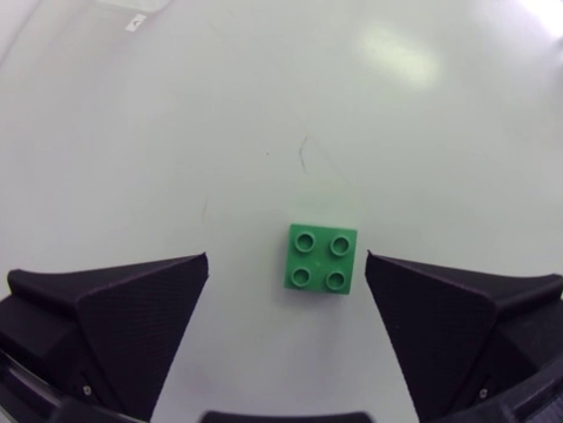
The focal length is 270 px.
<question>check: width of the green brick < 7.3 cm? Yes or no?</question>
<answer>yes</answer>
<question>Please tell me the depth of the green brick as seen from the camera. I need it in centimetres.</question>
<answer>around 12.3 cm</answer>
